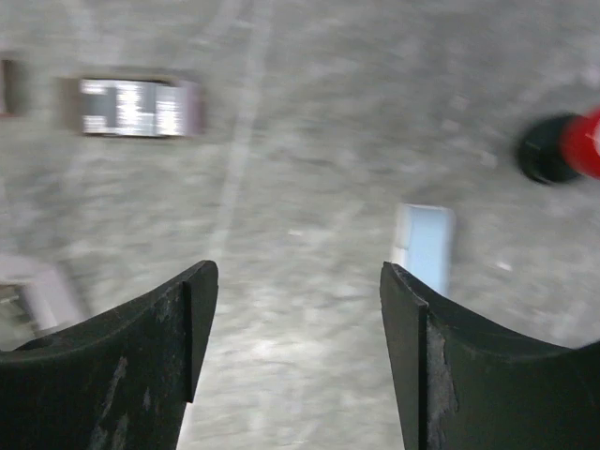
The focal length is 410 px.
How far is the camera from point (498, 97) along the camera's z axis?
0.793ft

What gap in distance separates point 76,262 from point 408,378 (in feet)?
0.872

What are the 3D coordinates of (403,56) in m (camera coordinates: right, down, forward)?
(0.064, -0.104, 0.247)

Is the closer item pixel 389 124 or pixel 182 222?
pixel 389 124

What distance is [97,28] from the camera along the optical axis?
27.2 centimetres

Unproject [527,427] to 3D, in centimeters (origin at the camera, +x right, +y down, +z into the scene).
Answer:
(3.0, 2.6, 5.2)

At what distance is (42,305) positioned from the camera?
27.1cm

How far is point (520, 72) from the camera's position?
0.239m

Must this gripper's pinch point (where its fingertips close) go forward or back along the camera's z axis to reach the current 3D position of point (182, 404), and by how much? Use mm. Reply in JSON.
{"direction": "back", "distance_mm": 33}

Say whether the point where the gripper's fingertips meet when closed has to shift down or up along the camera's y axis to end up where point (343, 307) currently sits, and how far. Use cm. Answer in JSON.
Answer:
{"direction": "down", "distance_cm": 3.7}

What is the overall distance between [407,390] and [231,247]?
18.8 cm

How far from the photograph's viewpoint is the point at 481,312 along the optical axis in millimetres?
258

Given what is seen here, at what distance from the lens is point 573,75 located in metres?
0.234

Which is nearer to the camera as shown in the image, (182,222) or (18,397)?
(18,397)

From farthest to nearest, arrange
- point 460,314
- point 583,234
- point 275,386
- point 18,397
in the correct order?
1. point 275,386
2. point 583,234
3. point 460,314
4. point 18,397

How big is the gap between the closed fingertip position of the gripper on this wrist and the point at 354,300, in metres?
0.129

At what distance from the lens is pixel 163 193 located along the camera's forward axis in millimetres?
279

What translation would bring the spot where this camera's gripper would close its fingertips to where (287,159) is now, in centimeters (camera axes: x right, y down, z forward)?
(-0.7, -6.0, 11.5)

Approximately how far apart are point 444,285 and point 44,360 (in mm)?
234

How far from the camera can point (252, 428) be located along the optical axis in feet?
0.949

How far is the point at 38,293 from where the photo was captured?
27.2cm

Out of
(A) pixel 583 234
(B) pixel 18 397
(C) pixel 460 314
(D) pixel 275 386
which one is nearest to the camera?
(B) pixel 18 397

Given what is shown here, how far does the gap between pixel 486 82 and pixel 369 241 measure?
120mm

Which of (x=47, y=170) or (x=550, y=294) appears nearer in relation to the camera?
(x=550, y=294)

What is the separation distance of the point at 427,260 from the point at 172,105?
0.628 feet

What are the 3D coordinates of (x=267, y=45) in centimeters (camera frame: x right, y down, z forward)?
(-2.0, -11.4, 25.8)

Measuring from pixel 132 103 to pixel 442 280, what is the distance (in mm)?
230
